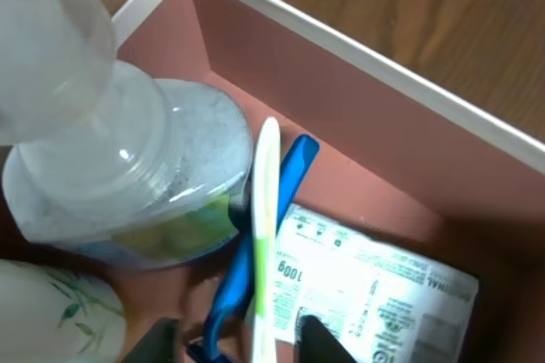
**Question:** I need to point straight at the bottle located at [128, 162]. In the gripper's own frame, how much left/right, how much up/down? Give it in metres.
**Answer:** Move the gripper 0.024 m to the left and 0.025 m up.

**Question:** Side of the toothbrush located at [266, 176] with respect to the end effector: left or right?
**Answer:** Right for the toothbrush located at [266, 176].

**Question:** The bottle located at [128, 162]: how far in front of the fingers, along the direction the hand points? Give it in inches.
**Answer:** About 1.4 in, forward only.

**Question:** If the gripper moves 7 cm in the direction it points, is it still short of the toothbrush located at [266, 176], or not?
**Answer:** Yes

